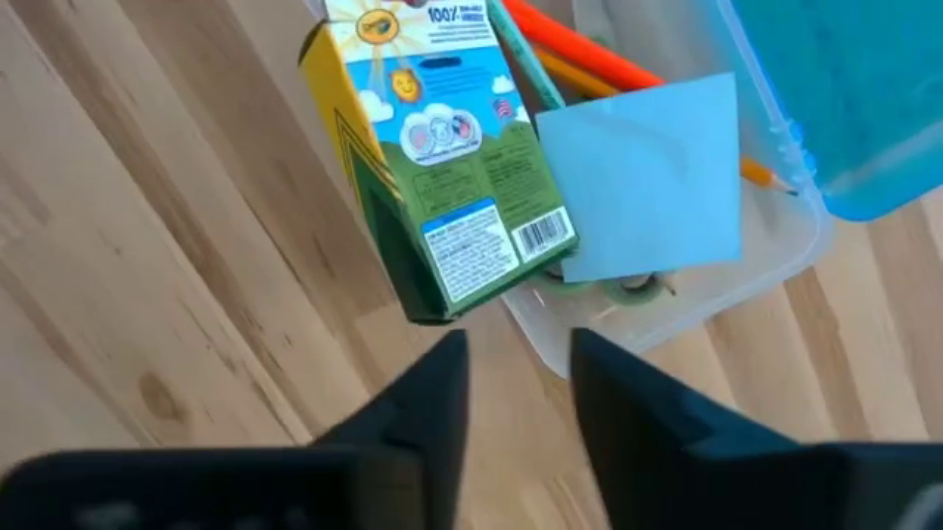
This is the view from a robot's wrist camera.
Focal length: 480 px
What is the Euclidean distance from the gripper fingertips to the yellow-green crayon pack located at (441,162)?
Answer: Roughly 7.4 centimeters
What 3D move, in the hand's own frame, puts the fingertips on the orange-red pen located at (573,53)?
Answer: Right: 2.9 centimeters / up: 6.9 centimeters / forward: 12.2 centimeters
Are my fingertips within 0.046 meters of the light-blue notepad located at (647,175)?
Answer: No
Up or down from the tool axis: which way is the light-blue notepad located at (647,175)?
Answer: Up
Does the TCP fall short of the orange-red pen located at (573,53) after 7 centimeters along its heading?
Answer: Yes
